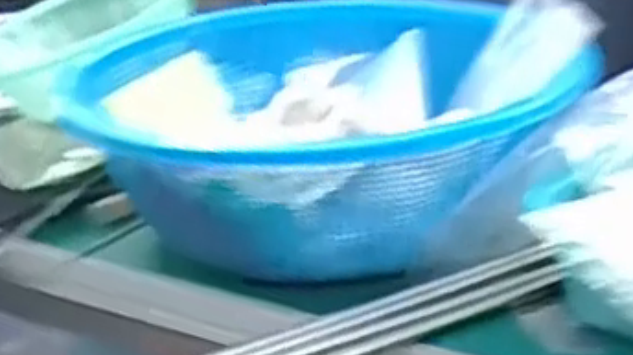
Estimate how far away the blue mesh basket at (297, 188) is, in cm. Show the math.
Edges: (54, 101), (603, 64)
True size ≈ 30.6 cm
Size in the image = √((603 − 54)² + (101 − 64)²) = 550 px
Focal length ≈ 1130 px
Depth = focal length × true size / size in the image = 1130 × 30.6 / 550 = 62.9 cm
